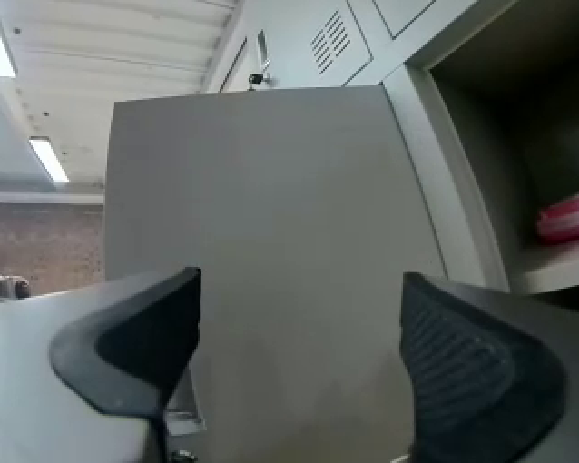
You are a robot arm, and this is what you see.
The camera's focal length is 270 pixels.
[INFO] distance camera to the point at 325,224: 20.1 cm.
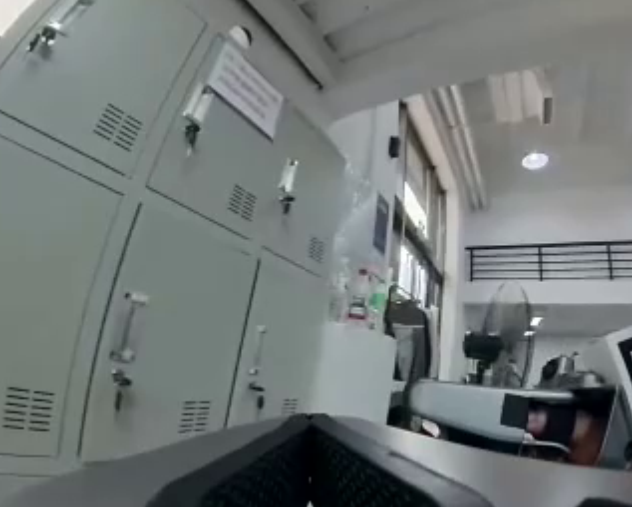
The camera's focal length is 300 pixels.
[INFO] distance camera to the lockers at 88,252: 38.2 cm.
